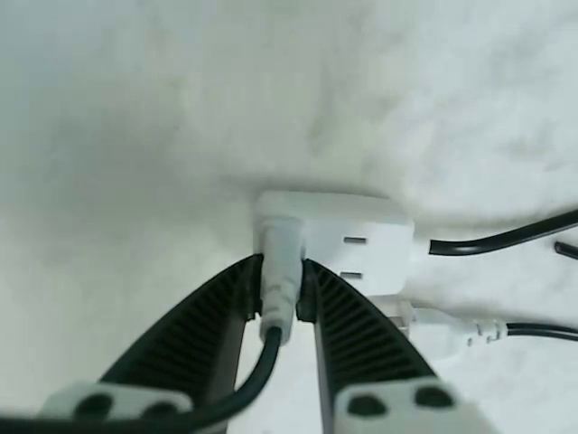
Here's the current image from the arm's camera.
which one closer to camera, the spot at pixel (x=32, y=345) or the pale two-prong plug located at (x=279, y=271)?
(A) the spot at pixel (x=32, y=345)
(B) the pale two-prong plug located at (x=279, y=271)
B
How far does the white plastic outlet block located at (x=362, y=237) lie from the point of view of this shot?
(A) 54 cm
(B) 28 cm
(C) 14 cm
C
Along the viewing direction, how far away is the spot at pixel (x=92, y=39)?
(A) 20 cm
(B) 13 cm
B
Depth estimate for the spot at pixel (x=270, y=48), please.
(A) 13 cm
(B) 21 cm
A
